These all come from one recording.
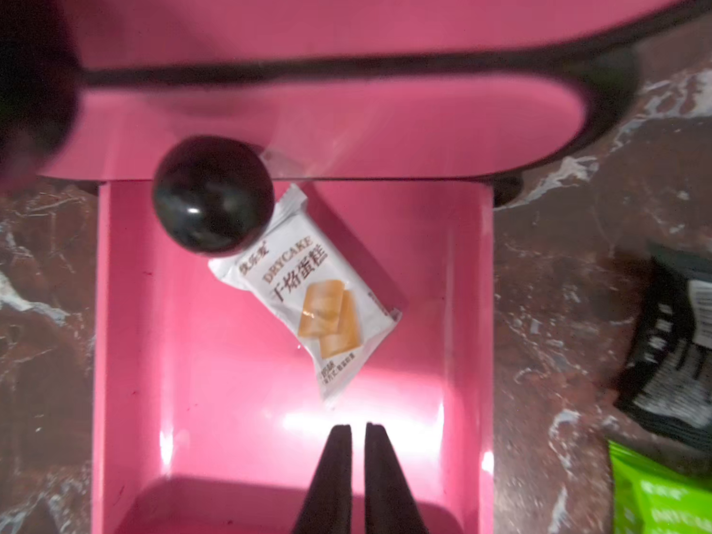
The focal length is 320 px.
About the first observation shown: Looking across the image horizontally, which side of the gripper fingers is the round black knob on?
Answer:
left
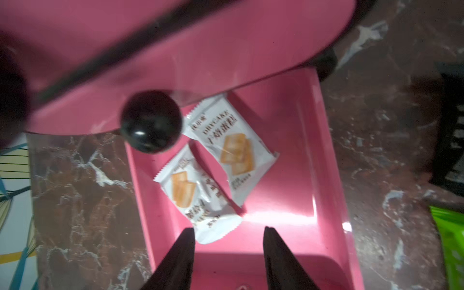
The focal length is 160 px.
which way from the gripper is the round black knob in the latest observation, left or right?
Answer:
left
